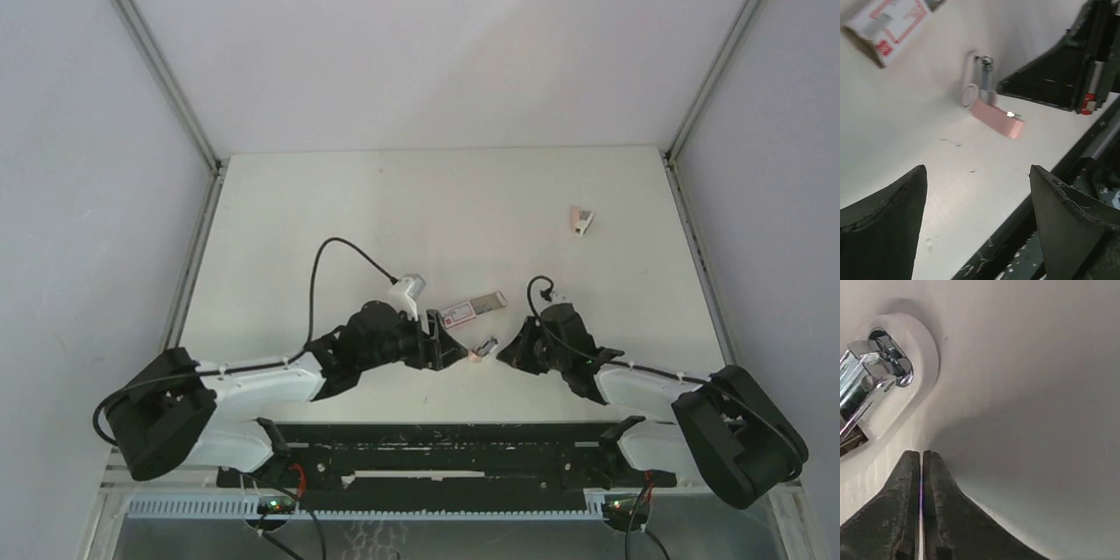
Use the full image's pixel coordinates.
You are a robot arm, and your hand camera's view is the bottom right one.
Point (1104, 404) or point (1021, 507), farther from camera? The more distant is point (1021, 507).
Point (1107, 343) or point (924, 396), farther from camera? The more distant is point (924, 396).
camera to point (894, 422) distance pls Approximately 15 centimetres.
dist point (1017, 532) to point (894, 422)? Roughly 5 centimetres in a straight line.
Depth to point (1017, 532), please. I'd estimate 14 centimetres.
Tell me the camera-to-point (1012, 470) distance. Point (1012, 470) sits about 14 centimetres away.
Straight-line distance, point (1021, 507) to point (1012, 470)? Roughly 1 centimetre in a straight line.
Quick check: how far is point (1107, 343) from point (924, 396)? It's about 6 centimetres.
